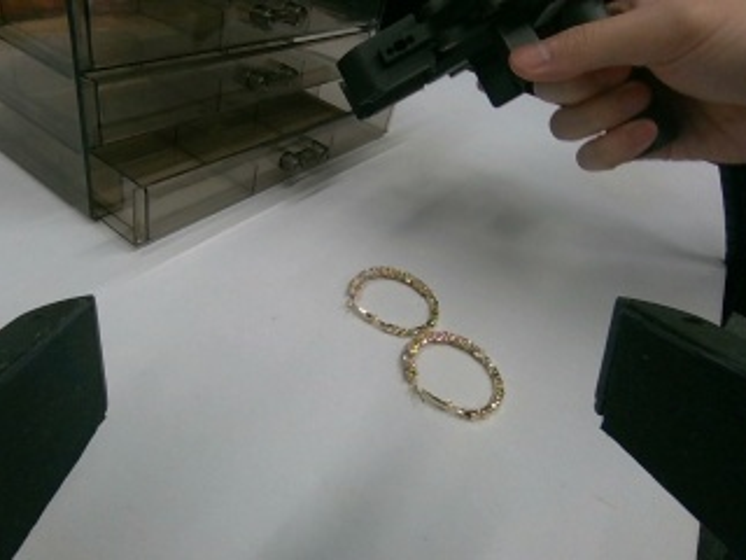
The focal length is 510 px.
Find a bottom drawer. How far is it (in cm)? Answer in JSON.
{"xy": [208, 171], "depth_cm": 25.3}
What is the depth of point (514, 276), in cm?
27.7
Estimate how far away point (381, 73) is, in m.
0.238
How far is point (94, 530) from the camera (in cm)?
14.4
